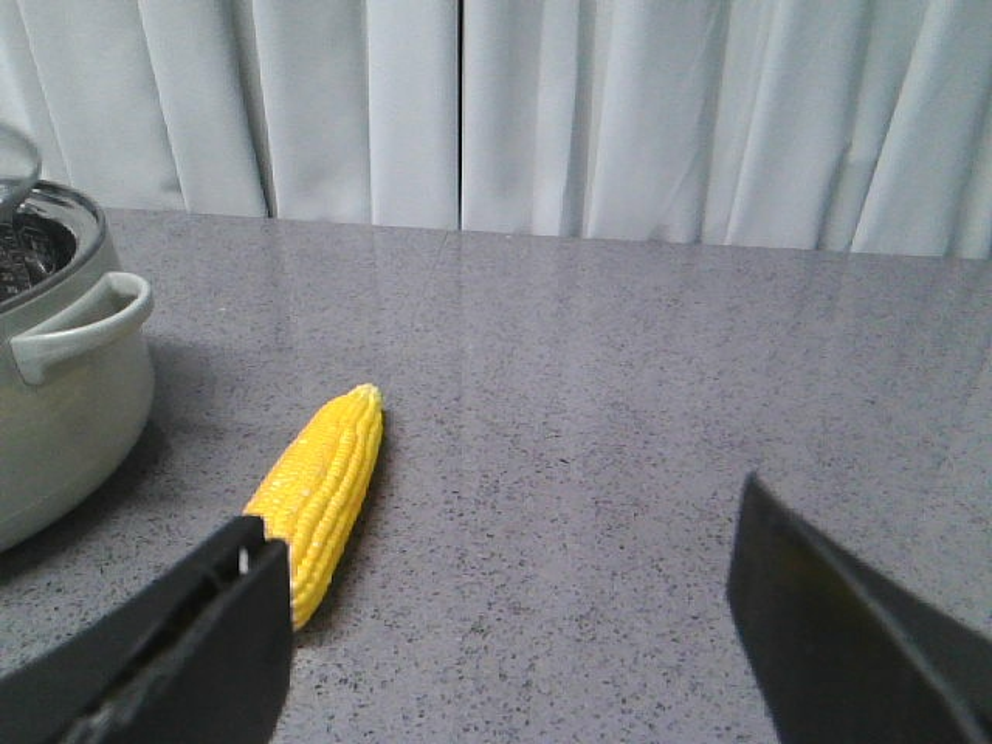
how far forward along the gripper's axis is the corn relative to the finger tips
(a) 217 mm
(b) 324 mm
Answer: (a) 217 mm
Does the corn lie left or right of the jaws?
(a) right
(b) left
Answer: (b) left
